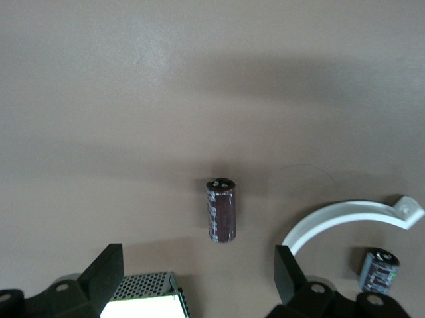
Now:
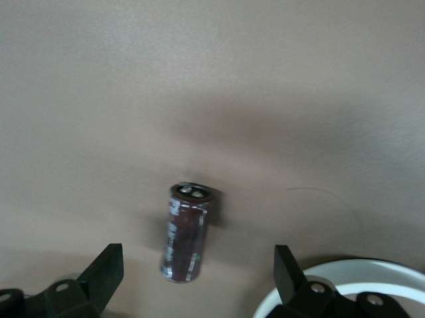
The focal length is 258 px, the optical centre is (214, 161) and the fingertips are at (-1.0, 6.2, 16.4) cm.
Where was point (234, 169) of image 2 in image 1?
[244, 163]
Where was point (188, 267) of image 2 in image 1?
[229, 232]
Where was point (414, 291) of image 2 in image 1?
[376, 215]
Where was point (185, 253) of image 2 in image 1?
[224, 223]
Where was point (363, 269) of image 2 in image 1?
[341, 209]
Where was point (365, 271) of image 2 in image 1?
[342, 209]
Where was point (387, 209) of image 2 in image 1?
[349, 167]
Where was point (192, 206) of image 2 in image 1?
[222, 193]
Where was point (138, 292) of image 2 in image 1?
[196, 257]
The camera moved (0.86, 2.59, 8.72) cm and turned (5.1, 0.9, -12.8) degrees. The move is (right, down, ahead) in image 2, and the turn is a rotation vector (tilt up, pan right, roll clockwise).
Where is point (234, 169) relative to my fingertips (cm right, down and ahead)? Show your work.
Same point in image 1: (244, 163)
Lens distortion: small
With the camera's turn undone = (244, 163) rotated by (-5.1, -0.9, 12.8) degrees = (236, 192)
Disparity in y = 192 − 169 = 23 px
Pixels from centre = 192 − 161 = 31 px
Depth = (focal length × move down − pixels from centre × move ahead) ÷ disparity = (258 × 2.59 − 31 × 8.72) ÷ 23 = (668.22 − 270.32) ÷ 23 = 397.9 ÷ 23 = 17.3 cm
Right of the camera = (x − centre x) × depth ÷ focal length = (234 − 214) × 17.3 ÷ 258 = 1.3 cm
Down from the camera = (y − centre y) × depth ÷ focal length = (169 − 161) × 17.3 ÷ 258 = 0.5 cm
Offset = (right, down, depth) − fingertips = (1.3, 0.5, 17.3) − (-1.0, 6.2, 16.4) = (2.3, -5.7, 0.9) cm
Would the fingertips close on that exact spot? no
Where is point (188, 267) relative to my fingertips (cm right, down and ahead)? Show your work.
Same point in image 1: (229, 232)
Lens distortion: small
With the camera's turn undone = (229, 232) rotated by (-5.1, -0.9, 12.8) degrees = (206, 258)
Disparity in x = 206 − 188 = 18 px
Pixels from centre = 206 − 214 = -8 px
Depth = (focal length × move right − pixels from centre × move ahead) ÷ disparity = (258 × 0.86 − (-8) × 8.72) ÷ 18 = (221.88 − (-69.76)) ÷ 18 = 291.64 ÷ 18 = 16.2 cm
Right of the camera = (x − centre x) × depth ÷ focal length = (188 − 214) × 16.2 ÷ 258 = -1.6 cm
Down from the camera = (y − centre y) × depth ÷ focal length = (267 − 161) × 16.2 ÷ 258 = 6.7 cm
Offset = (right, down, depth) − fingertips = (-1.6, 6.7, 16.2) − (-1.0, 6.2, 16.4) = (-0.6, 0.5, -0.2) cm
Would the fingertips close on that exact spot? yes
